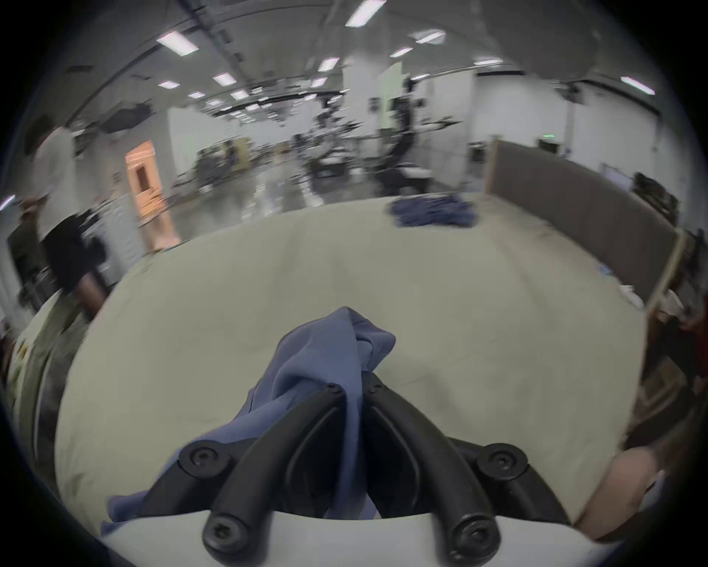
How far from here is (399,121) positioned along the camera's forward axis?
2043 millimetres

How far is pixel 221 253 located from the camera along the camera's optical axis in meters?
0.580

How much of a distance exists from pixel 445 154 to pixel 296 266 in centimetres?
317.6

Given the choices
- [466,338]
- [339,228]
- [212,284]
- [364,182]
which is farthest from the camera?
[364,182]

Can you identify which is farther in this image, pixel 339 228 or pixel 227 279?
pixel 339 228

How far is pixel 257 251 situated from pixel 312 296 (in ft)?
0.921

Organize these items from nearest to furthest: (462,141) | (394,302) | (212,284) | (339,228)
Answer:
(394,302), (212,284), (339,228), (462,141)

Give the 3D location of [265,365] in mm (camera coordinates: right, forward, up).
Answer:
(-134, 284, -122)

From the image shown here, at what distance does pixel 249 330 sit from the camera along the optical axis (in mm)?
337

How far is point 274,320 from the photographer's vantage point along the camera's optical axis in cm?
35.6

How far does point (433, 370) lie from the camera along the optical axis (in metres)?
0.267

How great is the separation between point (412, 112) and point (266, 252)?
243.8cm

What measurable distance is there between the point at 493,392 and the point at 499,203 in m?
1.042

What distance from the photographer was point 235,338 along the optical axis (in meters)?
0.324

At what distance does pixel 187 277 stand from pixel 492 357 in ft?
2.457

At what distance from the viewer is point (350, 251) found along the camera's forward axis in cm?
53.0

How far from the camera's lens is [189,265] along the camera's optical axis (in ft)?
1.773

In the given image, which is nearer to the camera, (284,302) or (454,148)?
(284,302)

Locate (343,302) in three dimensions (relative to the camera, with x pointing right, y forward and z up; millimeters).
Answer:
(-19, 385, -34)

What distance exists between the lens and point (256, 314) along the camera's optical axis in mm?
368

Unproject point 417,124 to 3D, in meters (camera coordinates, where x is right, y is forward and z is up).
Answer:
(0.729, 1.881, 1.837)

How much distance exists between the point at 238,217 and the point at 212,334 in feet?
8.656
